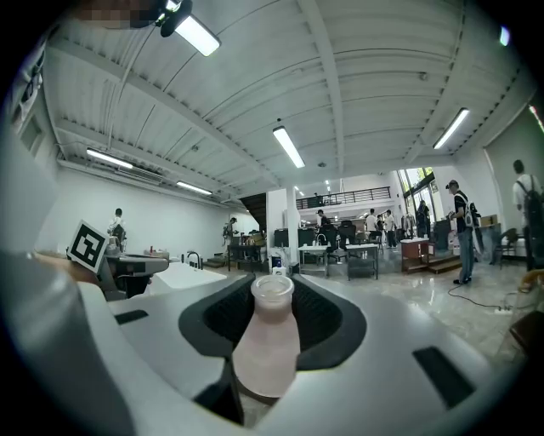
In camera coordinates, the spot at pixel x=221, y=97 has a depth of 1.41 meters.
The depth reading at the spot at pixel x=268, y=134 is 2.28 meters.
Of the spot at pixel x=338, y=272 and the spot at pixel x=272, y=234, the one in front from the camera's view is the spot at pixel x=338, y=272.
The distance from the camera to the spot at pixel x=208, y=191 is 4.25 meters.
